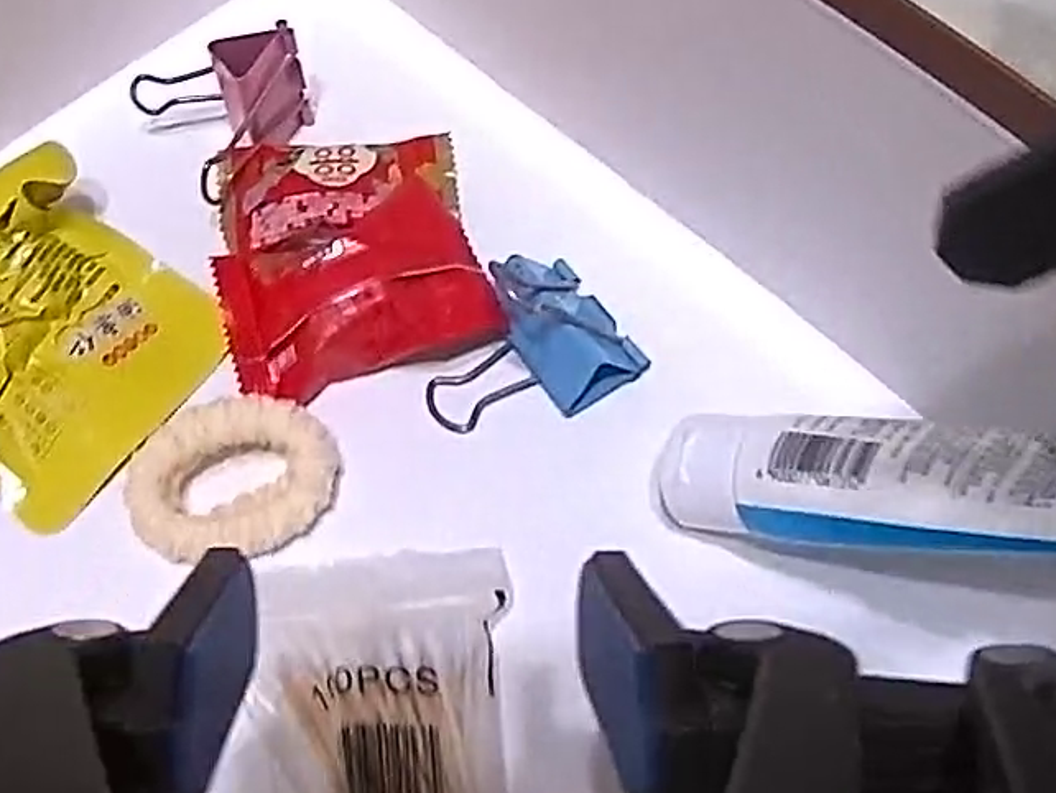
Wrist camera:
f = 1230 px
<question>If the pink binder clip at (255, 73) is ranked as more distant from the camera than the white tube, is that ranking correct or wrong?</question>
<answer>correct</answer>
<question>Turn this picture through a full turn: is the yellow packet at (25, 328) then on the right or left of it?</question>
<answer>left</answer>
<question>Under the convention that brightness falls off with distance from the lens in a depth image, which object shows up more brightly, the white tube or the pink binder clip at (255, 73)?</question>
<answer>the white tube</answer>
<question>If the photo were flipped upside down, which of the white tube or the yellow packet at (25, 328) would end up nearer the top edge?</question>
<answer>the white tube</answer>
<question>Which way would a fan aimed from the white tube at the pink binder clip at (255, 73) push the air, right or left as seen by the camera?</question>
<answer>left</answer>
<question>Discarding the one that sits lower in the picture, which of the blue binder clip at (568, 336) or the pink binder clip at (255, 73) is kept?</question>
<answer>the pink binder clip</answer>
